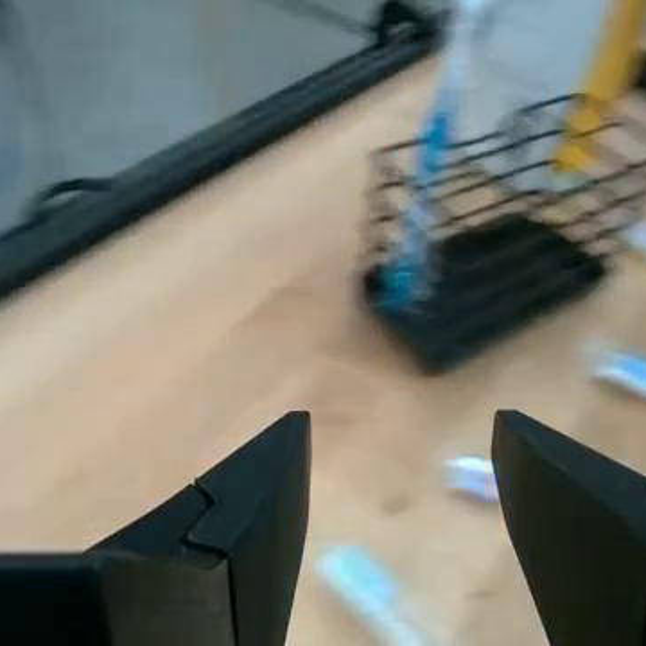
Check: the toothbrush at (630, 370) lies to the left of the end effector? no
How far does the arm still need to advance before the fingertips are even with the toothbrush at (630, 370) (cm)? About 19.6 centimetres, forward only.
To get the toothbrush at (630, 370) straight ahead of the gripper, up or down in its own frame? The gripper should go down.
